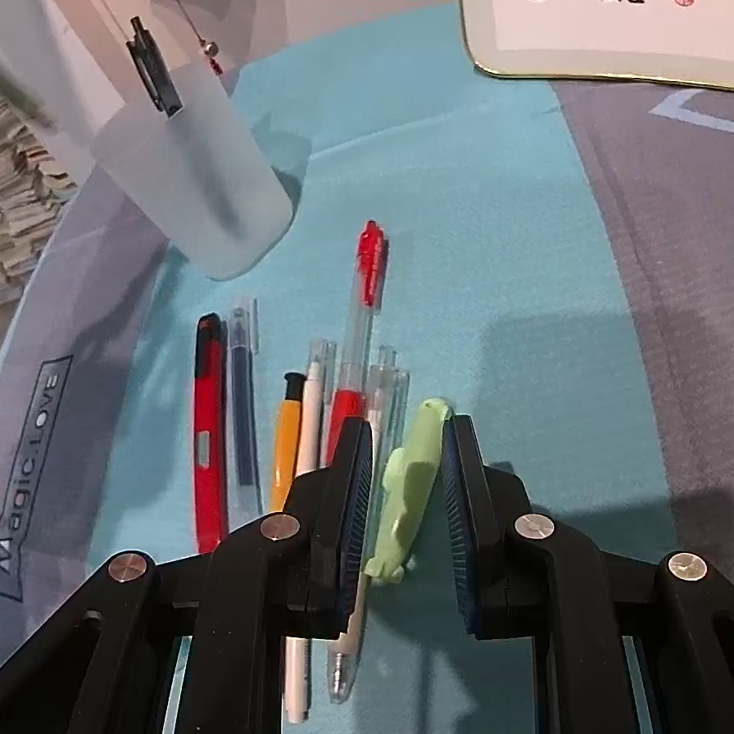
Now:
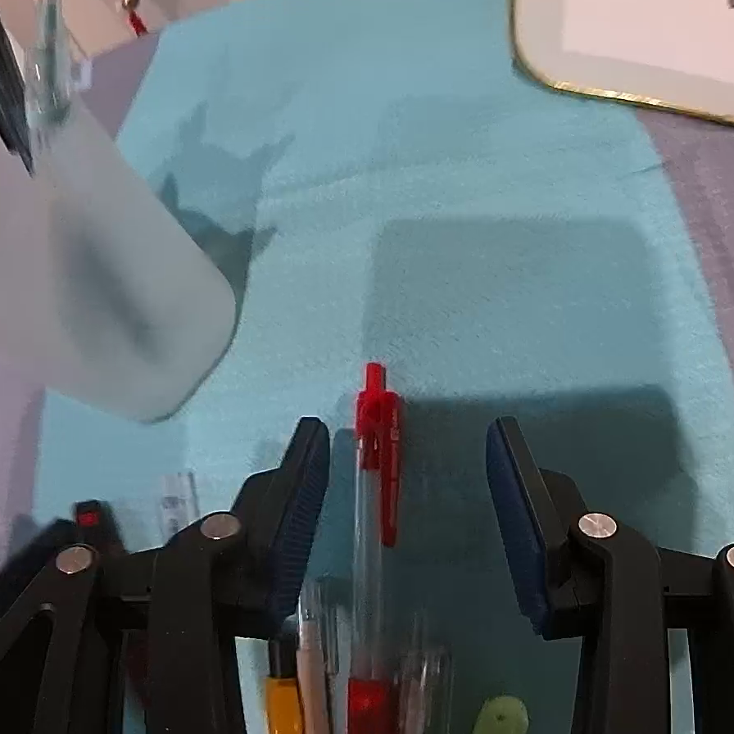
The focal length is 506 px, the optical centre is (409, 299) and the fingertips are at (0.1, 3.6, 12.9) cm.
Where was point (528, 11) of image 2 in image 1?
[472, 28]
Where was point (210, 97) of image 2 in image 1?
[273, 106]
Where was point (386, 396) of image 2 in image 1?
[375, 230]
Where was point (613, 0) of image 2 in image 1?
[524, 12]
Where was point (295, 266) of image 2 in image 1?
[329, 183]
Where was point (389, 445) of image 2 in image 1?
[373, 253]
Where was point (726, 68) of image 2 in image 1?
[606, 41]
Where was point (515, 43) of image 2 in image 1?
[469, 51]
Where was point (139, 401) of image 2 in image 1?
[223, 263]
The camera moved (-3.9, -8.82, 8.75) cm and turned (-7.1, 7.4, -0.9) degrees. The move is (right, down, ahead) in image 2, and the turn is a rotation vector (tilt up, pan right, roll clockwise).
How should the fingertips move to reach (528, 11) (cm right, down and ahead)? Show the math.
Match in image 1: (472, 28)
Lens distortion: large, but it has little effect on this depth
With the camera's turn undone = (472, 28) rotated by (7.1, -7.4, 0.9) degrees = (414, -55)
Disparity in x = 414 - 528 = -114 px
Pixels from centre = 414 - 409 = 5 px
Depth = (focal length · move right - pixels from centre · move ahead) / disparity = (506 · (-3.9) - 5 · 8.75) / (-114) = (-1973.4 - 43.75) / (-114) = -2017.15 / (-114) = 17.7 cm
Right of the camera ≈ 4.8 cm
Down from the camera ≈ -11.7 cm
Offset = (right, down, depth) - fingertips = (4.8, -11.7, 17.7) - (0.1, 3.6, 12.9) = (4.7, -15.3, 4.8) cm
Would the fingertips close on that exact spot? no
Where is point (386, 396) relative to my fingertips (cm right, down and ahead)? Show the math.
Match in image 1: (375, 230)
Lens distortion: small
With the camera's turn undone = (375, 230) rotated by (7.1, -7.4, 0.9) degrees = (308, 162)
Disparity in y = 162 - 396 = -234 px
Pixels from centre = 162 - 299 = -137 px
Depth = (focal length · move down - pixels from centre · move ahead) / disparity = (506 · (-8.82) - (-137) · 8.75) / (-234) = (-4462.92 - (-1198.75)) / (-234) = -3264.17 / (-234) = 13.9 cm
Right of the camera = (x - centre x) · depth / focal length = (386 - 409) · 13.9 / 506 = -0.6 cm
Down from the camera = (y - centre y) · depth / focal length = (396 - 299) · 13.9 / 506 = 2.7 cm
Offset = (right, down, depth) - fingertips = (-0.6, 2.7, 13.9) - (0.1, 3.6, 12.9) = (-0.7, -0.9, 1.0) cm
Would the fingertips close on that exact spot? maybe
